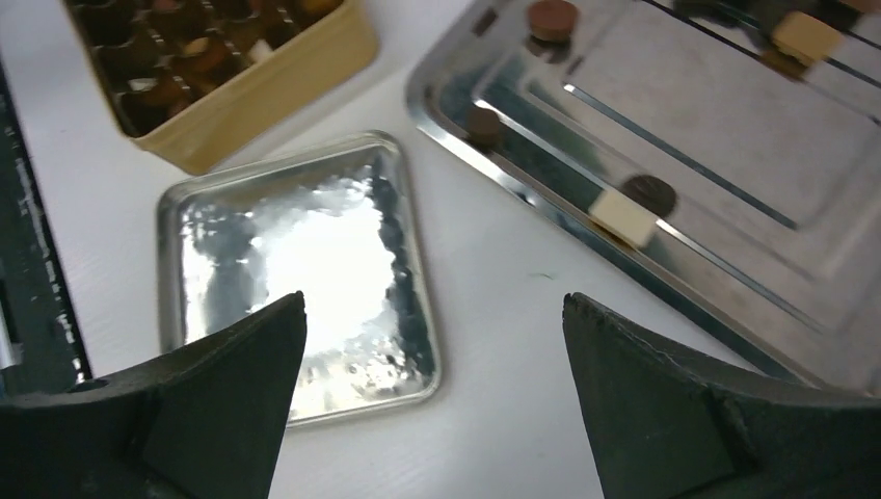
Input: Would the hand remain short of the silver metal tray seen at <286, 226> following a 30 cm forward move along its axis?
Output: Nope
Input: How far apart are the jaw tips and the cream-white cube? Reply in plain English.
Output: The separation between the fingertips and the cream-white cube measures 16.6 cm.
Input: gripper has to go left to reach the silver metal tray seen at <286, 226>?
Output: Yep
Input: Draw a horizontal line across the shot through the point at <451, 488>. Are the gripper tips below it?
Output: Nope.
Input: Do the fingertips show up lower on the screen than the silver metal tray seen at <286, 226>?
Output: Yep.
